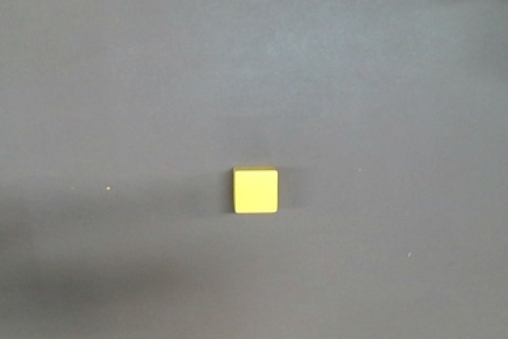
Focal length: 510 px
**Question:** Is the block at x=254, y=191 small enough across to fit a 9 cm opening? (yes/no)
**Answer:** yes

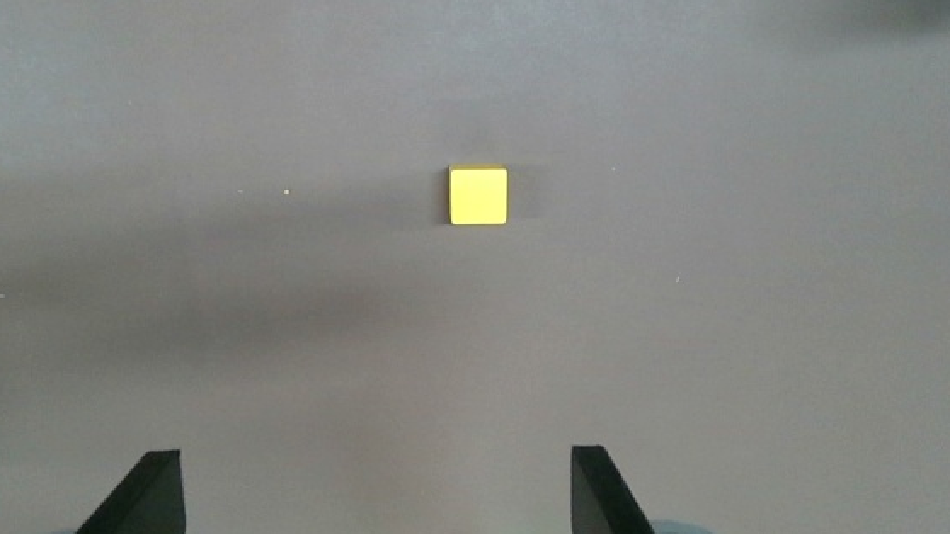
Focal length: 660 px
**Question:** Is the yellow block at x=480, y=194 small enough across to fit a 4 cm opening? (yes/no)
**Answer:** no

